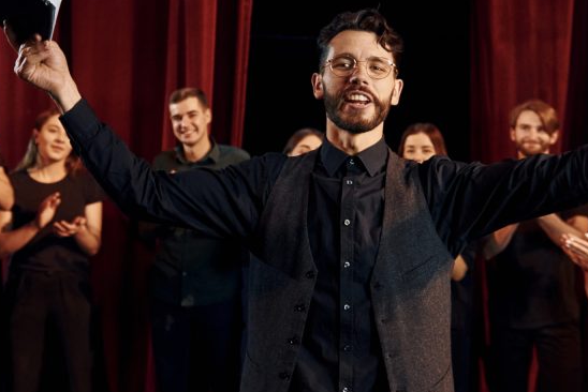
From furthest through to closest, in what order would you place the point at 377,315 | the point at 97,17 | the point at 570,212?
1. the point at 97,17
2. the point at 570,212
3. the point at 377,315

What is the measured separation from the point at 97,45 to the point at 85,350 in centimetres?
137

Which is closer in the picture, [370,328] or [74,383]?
[370,328]

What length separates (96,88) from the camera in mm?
3572

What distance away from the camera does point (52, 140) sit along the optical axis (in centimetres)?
306

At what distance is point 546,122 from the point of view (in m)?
2.86

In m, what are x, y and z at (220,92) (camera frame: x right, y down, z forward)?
(-0.34, -0.48, 3.61)

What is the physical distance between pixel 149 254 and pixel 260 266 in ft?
6.88

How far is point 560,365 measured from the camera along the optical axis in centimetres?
291

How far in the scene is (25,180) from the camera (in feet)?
10.2

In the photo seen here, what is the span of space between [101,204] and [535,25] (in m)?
2.04

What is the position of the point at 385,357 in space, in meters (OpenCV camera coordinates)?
(0.17, 0.30, 1.44)

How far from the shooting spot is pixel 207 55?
3.45m

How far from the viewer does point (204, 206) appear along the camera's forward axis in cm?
153

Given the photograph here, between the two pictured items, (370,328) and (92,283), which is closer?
(370,328)

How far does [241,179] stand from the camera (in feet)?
5.22

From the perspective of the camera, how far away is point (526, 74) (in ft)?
11.3

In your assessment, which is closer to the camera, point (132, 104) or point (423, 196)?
point (423, 196)

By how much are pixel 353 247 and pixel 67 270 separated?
1917mm

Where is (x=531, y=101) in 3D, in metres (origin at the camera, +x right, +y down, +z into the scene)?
(0.92, -0.37, 2.97)

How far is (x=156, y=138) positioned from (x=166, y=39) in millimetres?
455

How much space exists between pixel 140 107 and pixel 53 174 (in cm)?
64

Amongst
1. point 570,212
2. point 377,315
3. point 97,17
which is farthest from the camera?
point 97,17
